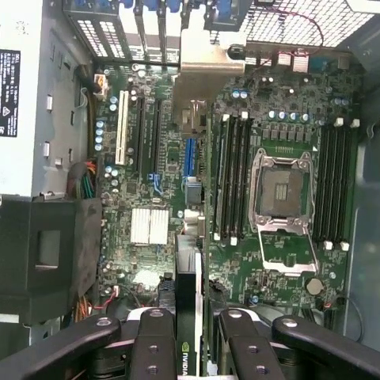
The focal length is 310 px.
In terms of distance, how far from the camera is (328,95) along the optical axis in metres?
0.388

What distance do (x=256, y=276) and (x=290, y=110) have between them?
208mm

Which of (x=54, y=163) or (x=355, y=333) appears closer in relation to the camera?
(x=54, y=163)

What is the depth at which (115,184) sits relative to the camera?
371 mm

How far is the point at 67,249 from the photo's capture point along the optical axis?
25.5cm

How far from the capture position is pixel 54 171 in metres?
0.273

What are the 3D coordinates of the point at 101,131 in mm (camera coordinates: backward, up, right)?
(-364, 70, -104)

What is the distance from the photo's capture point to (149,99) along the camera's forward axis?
373mm

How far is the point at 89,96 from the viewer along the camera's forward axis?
13.50 inches

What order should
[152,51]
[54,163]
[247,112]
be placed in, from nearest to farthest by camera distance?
1. [54,163]
2. [152,51]
3. [247,112]

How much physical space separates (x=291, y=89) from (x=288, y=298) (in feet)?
0.840

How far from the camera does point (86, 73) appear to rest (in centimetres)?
31.1

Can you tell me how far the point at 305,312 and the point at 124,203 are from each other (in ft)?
0.882

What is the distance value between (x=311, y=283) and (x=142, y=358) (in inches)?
14.05

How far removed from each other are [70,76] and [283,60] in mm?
232

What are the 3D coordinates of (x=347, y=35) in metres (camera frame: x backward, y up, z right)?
(-0.322, 0.157, 0.160)

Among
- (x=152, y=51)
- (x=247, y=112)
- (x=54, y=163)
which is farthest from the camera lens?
(x=247, y=112)

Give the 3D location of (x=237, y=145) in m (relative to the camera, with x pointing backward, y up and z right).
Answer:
(-0.379, 0.053, 0.057)

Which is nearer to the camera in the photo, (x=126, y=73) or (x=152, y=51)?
(x=152, y=51)

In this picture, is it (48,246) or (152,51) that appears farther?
(152,51)

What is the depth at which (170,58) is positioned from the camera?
357 mm

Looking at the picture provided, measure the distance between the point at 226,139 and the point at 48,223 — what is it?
0.734 feet

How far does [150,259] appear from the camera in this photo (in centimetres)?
37.8
